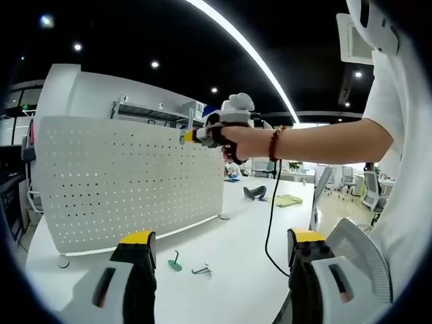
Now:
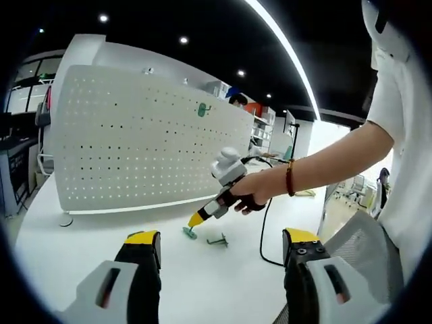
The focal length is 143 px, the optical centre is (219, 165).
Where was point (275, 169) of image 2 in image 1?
moved
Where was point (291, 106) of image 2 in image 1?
[268, 115]
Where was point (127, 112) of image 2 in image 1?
[99, 159]
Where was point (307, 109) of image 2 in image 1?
[284, 114]
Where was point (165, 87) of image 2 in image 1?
[130, 129]
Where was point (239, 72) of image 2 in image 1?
[212, 89]
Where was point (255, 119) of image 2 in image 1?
hidden
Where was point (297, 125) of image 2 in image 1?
hidden
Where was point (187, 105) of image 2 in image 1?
[154, 143]
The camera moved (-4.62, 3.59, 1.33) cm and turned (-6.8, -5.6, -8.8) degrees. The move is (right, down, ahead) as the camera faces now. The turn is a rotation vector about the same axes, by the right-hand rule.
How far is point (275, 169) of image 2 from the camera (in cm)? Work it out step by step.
Same point in image 1: it moved, so can't triangulate
Depth ≈ 26.4 cm
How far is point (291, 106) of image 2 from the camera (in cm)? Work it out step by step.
Same point in image 1: (268, 115)
Lens distortion: too large to triangulate
Depth ≈ 460.2 cm
